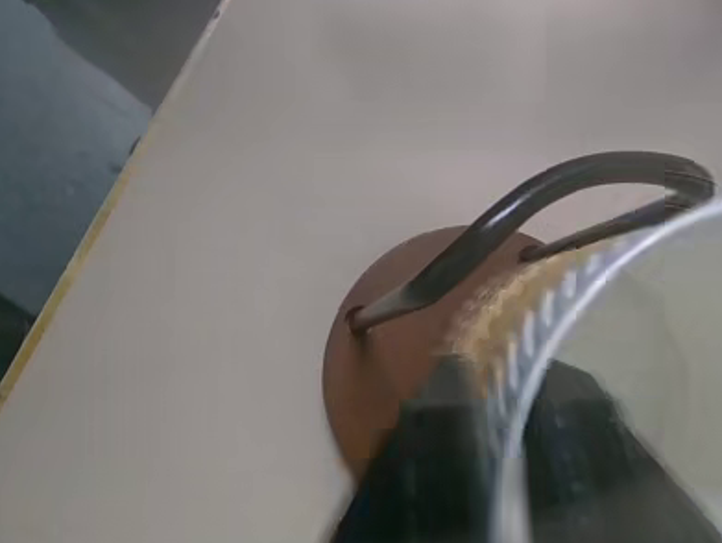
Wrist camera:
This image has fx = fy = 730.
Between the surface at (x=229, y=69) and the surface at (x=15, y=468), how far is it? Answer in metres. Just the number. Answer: 0.141
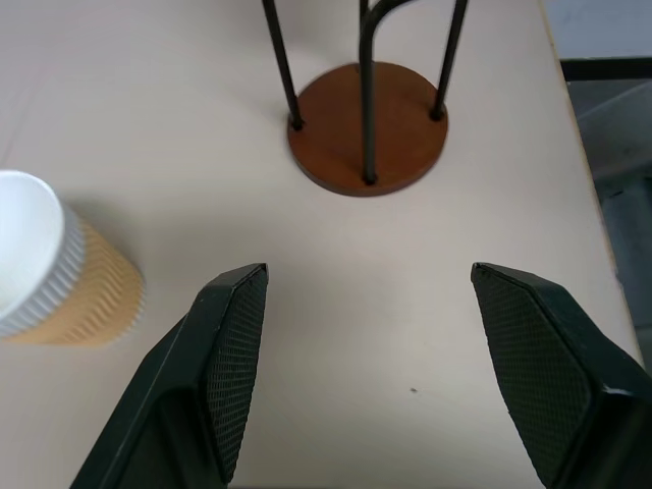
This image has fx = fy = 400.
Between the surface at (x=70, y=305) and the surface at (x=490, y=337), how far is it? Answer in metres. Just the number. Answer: 0.162
